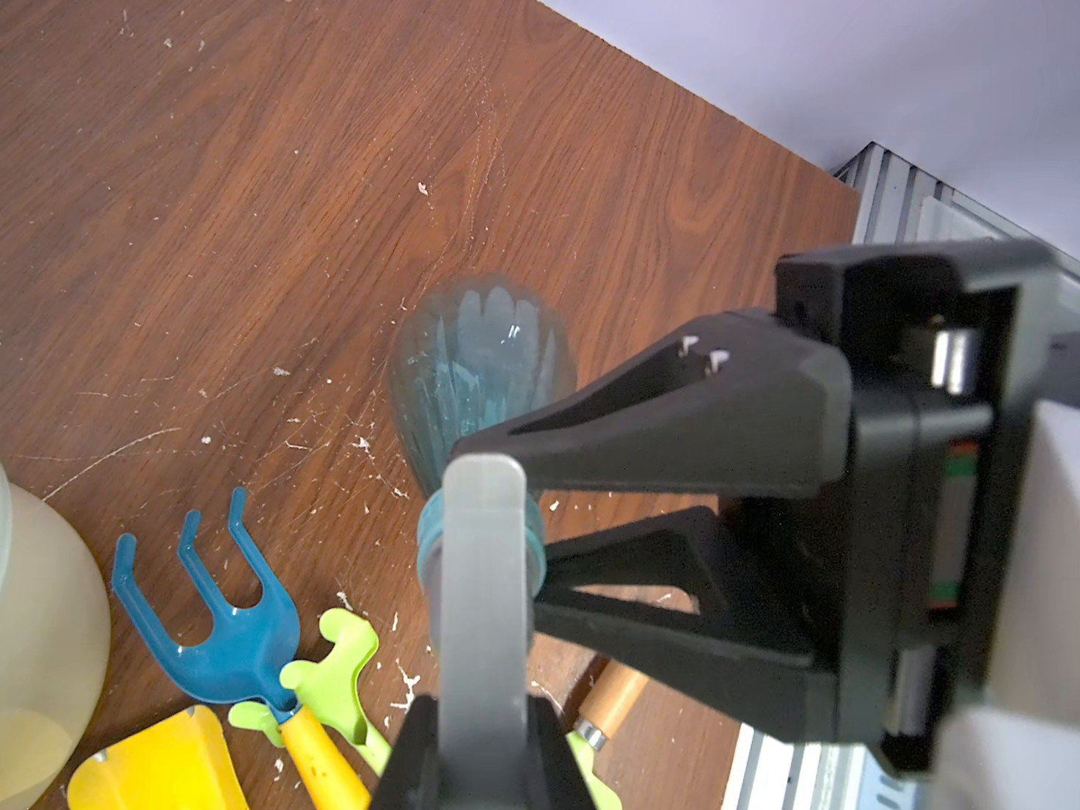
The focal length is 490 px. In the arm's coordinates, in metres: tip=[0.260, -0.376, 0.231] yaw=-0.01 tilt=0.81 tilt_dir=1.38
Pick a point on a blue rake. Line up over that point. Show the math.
Blue rake: pixel (229, 627)
Spot straight below the gripper: (476, 701)
Error right in the picture ≈ -0.095 m
Error up in the picture ≈ 0.005 m
Picture right, in the arm's axes = (cos(yaw), sin(yaw)) = (cos(-0.01), sin(-0.01)) = (1.000, -0.010)
Picture up, in the arm's axes = (-sin(yaw), cos(yaw)) = (0.010, 1.000)
Move = error right × picture right + error up × picture up = -0.095 × (1.000, -0.010) + 0.005 × (0.010, 1.000) = (-0.095, 0.006) m
Target = tip + move = (0.260, -0.376) + (-0.095, 0.006) = (0.165, -0.370) m
Distance to move = √((-0.095)² + 0.006²) = 0.095 m
Lined up to begin with (within 0.02 m)? 0.095 ≥ 0.02, so no
